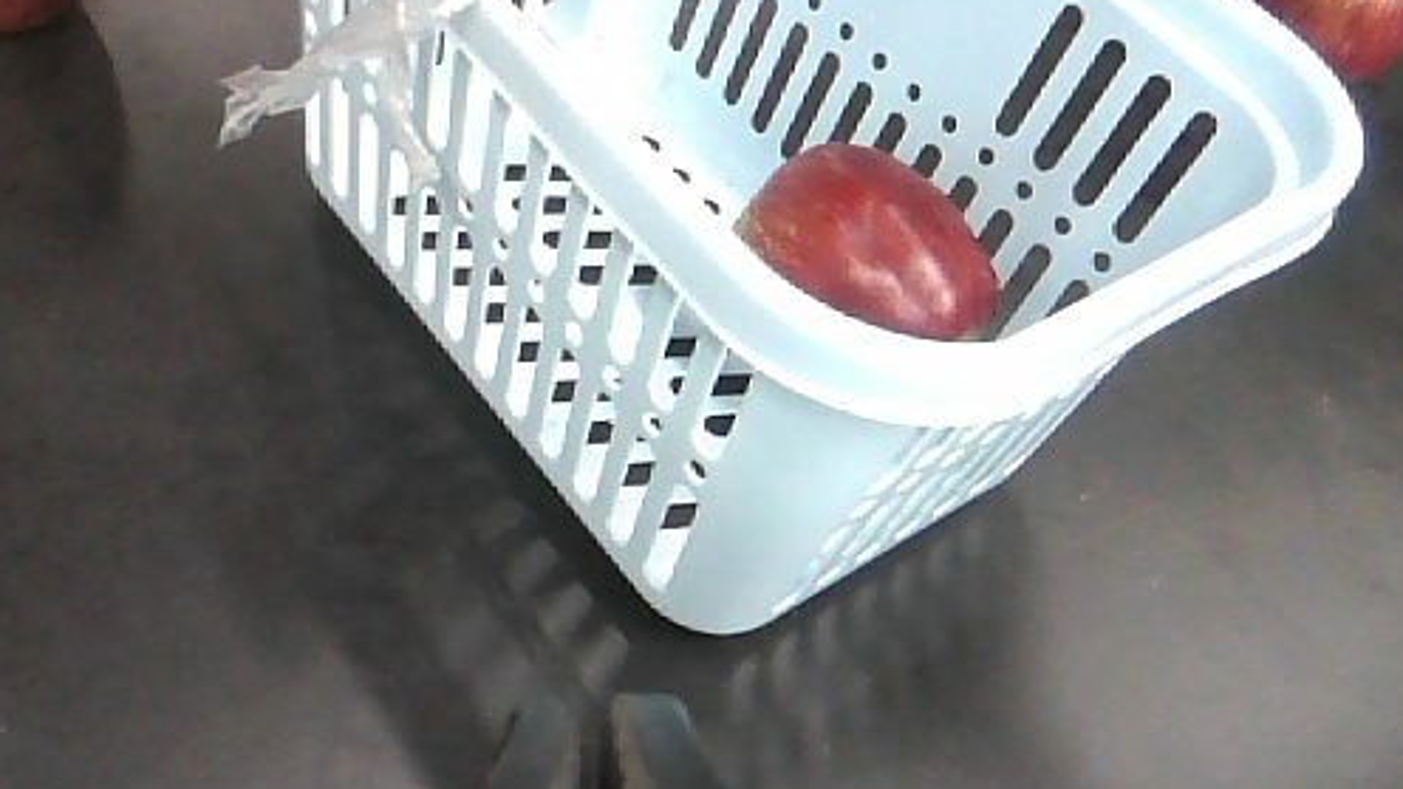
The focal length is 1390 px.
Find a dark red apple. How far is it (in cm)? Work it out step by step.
Position in the image: (844, 221)
Edges: (775, 174), (992, 318)
Span in pixels = sqrt((992 - 775)^2 + (318 - 174)^2) = 260 px
True span: about 7.6 cm
Depth = focal length * true span / span in pixels = 1390 * 7.6 / 260 = 40.6 cm
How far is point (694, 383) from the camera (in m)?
0.299
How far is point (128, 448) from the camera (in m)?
0.388
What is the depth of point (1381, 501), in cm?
48.1
